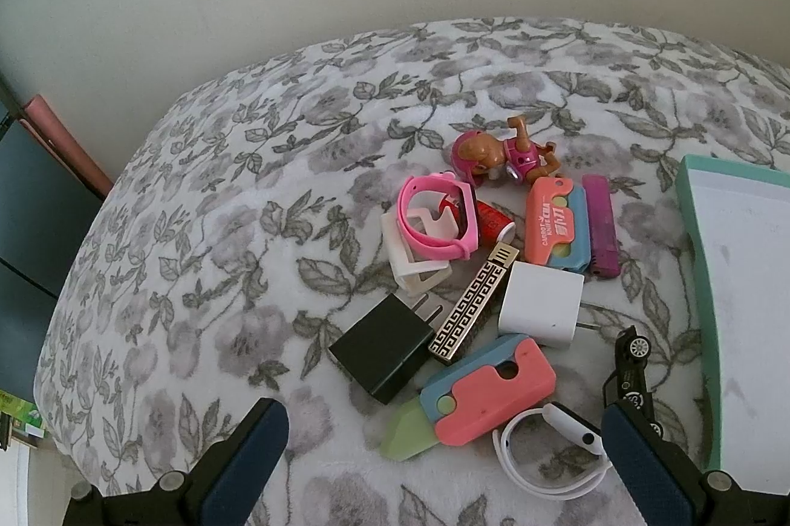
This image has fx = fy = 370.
(1) Suppose two grippers wait at opposite side edges of the image. Which one, left or right, has the shorter reach to the white charger at x=542, y=298?
A) right
B) left
Solution: A
(2) Seen from the camera, does reaching the white charger at x=542, y=298 from its left put the hand between the black charger at x=385, y=348 and the white charger at x=542, y=298?
A) yes
B) no
Solution: A
